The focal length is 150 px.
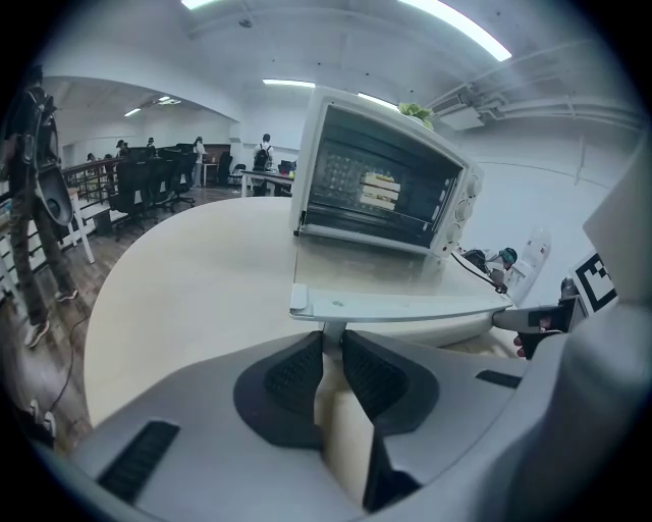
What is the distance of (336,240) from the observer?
349 millimetres

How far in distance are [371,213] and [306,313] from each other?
302 mm

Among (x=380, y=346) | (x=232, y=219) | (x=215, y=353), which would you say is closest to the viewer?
(x=380, y=346)

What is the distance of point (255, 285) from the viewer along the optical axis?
0.180 m

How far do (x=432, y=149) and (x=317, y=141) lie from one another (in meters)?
0.226

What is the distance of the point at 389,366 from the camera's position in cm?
6.3

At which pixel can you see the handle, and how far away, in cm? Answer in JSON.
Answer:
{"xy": [331, 334], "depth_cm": 10.4}

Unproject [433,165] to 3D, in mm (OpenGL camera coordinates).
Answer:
(245, 214, -284)

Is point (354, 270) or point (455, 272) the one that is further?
point (455, 272)

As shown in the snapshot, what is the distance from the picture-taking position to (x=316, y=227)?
291 millimetres

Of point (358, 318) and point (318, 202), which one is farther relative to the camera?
point (318, 202)

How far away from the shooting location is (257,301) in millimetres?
161

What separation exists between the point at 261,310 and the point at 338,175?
0.921 feet

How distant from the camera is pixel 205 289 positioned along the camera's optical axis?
6.04 inches

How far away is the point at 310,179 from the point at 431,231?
31.6cm

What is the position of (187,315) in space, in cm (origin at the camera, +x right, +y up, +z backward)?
(-14.1, -5.8, -11.9)

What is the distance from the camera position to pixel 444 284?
277mm

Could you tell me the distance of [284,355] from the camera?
0.071 metres
